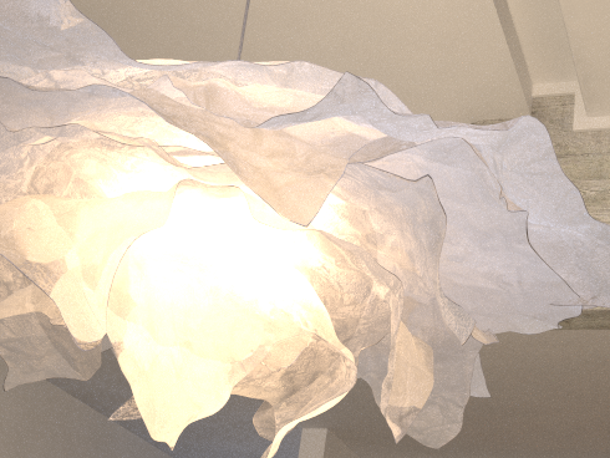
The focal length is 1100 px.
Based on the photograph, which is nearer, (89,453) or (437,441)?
(437,441)

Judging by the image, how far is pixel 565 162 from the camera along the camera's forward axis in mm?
4159

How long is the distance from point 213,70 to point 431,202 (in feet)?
1.16

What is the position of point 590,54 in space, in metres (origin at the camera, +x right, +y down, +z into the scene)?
(0.99, -0.61, 3.86)

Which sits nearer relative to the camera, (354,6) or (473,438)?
(354,6)

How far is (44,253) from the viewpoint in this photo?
1.40 metres

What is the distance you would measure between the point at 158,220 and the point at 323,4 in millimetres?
2677

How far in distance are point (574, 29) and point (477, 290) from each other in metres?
2.37

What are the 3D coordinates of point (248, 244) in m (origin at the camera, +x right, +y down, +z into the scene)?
(-0.08, 0.02, 1.53)

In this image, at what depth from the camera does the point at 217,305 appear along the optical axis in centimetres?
141

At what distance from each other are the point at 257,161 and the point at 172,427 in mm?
380

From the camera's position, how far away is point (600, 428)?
16.4 feet

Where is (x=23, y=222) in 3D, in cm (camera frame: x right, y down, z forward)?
(-35, -1, 143)

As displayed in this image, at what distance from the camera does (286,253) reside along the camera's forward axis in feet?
5.40

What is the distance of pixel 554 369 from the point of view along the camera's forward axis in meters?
4.40

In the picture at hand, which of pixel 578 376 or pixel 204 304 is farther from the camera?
pixel 578 376

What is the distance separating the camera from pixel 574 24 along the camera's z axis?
3.74 m

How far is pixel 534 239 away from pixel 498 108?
281 cm

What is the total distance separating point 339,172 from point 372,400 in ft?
12.9

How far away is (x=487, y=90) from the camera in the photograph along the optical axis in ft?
13.8

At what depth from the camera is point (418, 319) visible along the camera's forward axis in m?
1.69

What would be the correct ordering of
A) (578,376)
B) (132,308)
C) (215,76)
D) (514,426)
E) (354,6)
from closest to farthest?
(132,308) → (215,76) → (354,6) → (578,376) → (514,426)

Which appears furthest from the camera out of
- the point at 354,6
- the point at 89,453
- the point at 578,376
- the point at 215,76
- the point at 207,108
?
the point at 89,453
